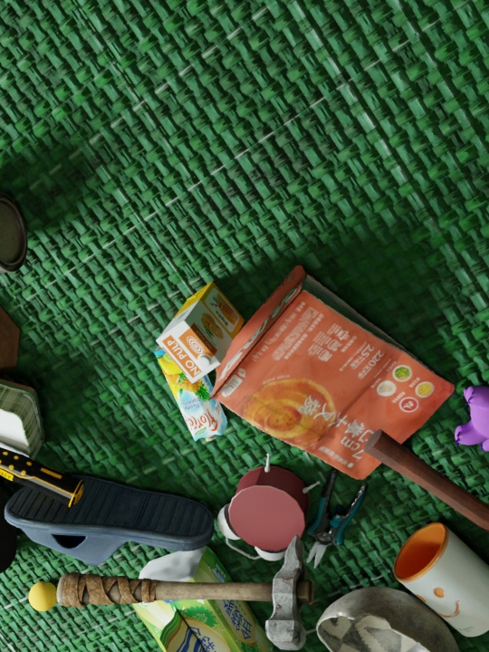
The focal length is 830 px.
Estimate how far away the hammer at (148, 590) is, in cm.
97.9
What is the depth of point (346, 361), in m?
0.86
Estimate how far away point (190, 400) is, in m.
0.95
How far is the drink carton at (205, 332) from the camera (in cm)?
88.5
